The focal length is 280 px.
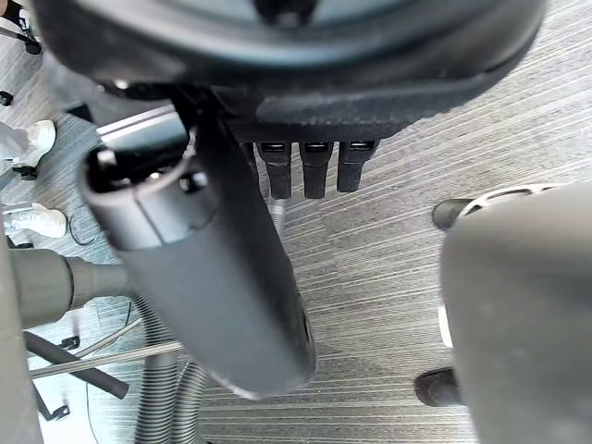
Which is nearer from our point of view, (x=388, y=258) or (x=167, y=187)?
(x=167, y=187)

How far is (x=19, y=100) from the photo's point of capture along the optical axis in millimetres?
1263

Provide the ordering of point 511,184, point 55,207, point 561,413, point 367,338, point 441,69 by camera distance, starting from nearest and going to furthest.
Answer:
point 441,69 → point 561,413 → point 511,184 → point 367,338 → point 55,207

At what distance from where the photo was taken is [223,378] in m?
0.073

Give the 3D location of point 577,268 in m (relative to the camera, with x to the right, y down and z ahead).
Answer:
(0.081, 0.013, 0.080)

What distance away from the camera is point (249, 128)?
92 millimetres

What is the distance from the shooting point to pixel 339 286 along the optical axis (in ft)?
2.240

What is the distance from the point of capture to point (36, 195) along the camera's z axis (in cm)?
119.8

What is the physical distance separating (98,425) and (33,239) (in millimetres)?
822

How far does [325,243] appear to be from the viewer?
0.693 meters

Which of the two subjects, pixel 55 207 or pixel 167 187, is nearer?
pixel 167 187

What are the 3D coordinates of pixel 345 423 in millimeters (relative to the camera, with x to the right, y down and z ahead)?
(111, 493, 690)

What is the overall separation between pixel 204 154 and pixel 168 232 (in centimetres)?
1.5

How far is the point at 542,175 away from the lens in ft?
1.660

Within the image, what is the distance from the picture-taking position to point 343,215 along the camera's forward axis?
67.2cm

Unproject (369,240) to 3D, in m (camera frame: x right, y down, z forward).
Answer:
(0.160, 0.036, 0.648)

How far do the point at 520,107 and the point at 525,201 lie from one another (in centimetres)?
56.8

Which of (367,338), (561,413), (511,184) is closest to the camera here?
(561,413)

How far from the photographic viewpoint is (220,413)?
847 mm

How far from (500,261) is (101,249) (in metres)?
1.231

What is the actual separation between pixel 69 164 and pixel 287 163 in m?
1.345

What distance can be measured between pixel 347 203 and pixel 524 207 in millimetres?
568

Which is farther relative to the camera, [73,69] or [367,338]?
[367,338]
